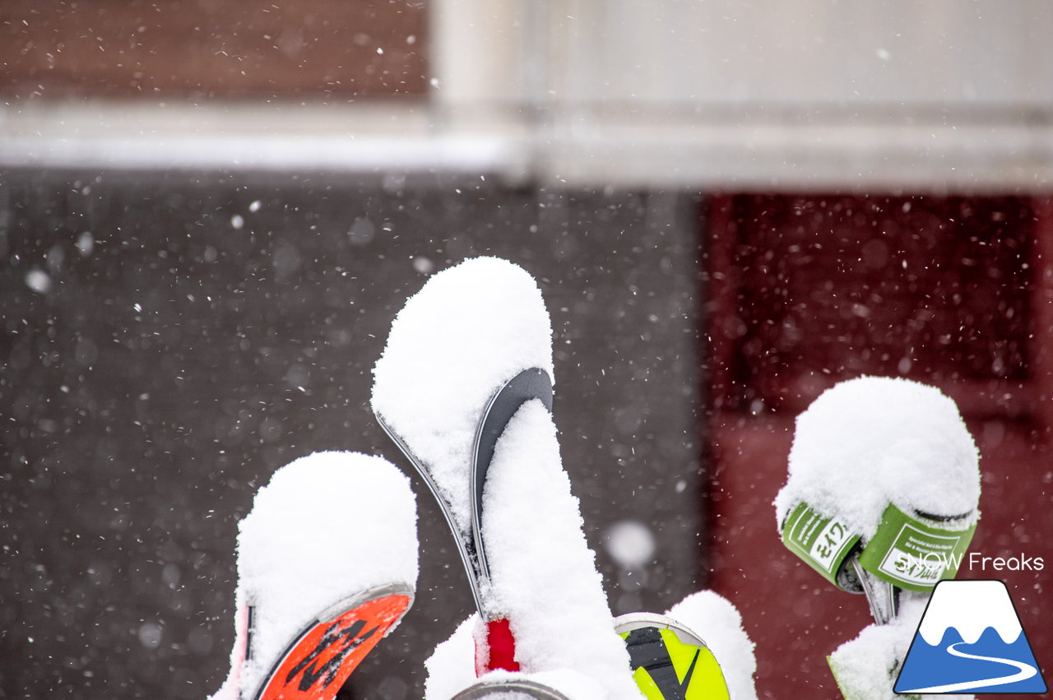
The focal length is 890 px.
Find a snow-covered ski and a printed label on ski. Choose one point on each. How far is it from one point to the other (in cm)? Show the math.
Snow-covered ski: pixel (463, 391), depth ≈ 62.8 cm
Printed label on ski: pixel (914, 550), depth ≈ 71.7 cm
Gap across the image ≈ 38.0 cm
Depth gap = 71.7 - 62.8 = 8.9 cm
Distance = √(gap across the image² + depth gap²) = √(38.0² + 8.9²) = 39.0 cm
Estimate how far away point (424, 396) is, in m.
0.627
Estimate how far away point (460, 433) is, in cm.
62.0
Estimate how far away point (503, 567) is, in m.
0.602
